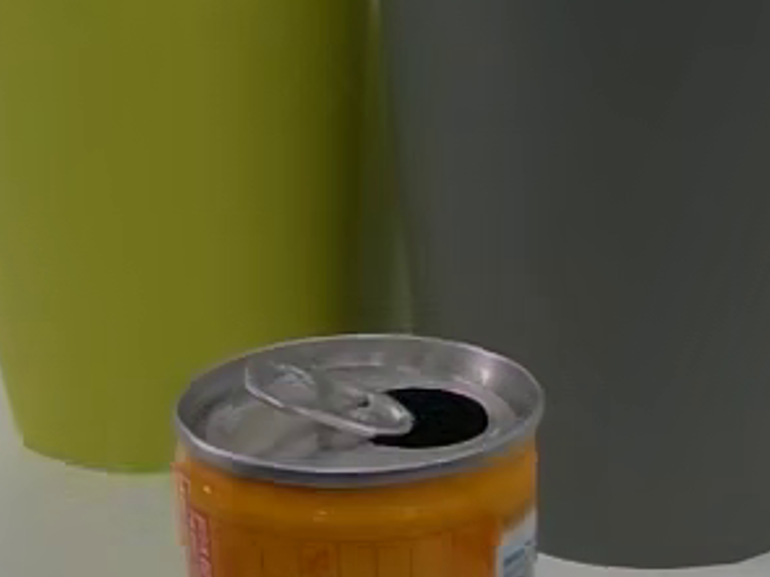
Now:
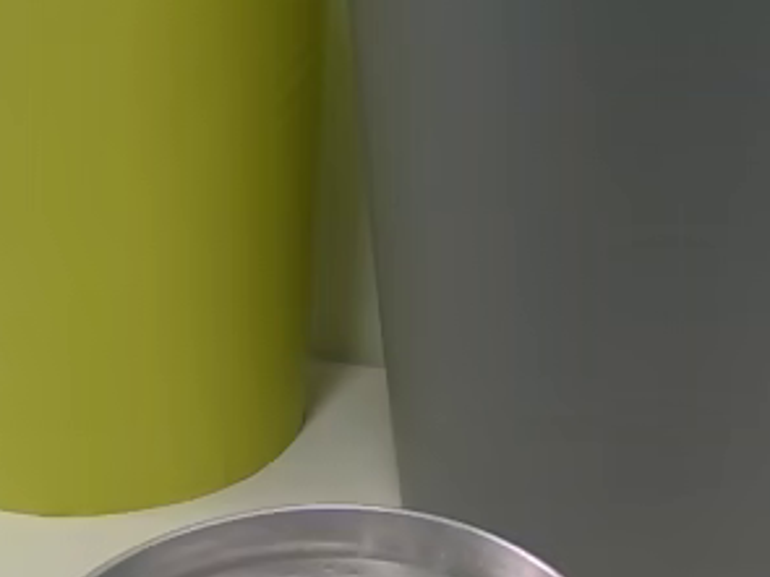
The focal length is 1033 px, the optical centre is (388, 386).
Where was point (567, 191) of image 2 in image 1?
[560, 180]
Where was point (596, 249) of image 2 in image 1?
[584, 227]
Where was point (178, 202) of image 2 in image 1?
[242, 199]
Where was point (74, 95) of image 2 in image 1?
[160, 109]
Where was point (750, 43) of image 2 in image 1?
[700, 59]
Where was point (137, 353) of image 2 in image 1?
[204, 328]
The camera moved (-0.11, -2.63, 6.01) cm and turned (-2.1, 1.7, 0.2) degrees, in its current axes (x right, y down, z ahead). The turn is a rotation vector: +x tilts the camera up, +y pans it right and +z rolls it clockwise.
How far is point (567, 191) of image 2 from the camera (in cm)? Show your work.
Match in image 1: (560, 180)
Lens distortion: small
Without the rotation = (560, 180) rotated by (2.1, -1.7, -0.2) degrees = (529, 141)
Disparity in y = 141 - 191 = -50 px
Pixels from centre = 141 - 386 = -245 px
Depth = (focal length * move down - pixels from centre * move ahead) / disparity = (1033 * (-2.63) - (-245) * 6.01) / (-50) = (-2716.79 - (-1472.45)) / (-50) = -1244.34 / (-50) = 24.9 cm
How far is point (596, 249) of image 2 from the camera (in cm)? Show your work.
Match in image 1: (584, 227)
Lens distortion: small
Without the rotation = (584, 227) rotated by (2.1, -1.7, -0.2) degrees = (553, 188)
Disparity in y = 188 - 249 = -61 px
Pixels from centre = 188 - 386 = -198 px
Depth = (focal length * move down - pixels from centre * move ahead) / disparity = (1033 * (-2.63) - (-198) * 6.01) / (-61) = (-2716.79 - (-1189.98)) / (-61) = -1526.81 / (-61) = 25.0 cm
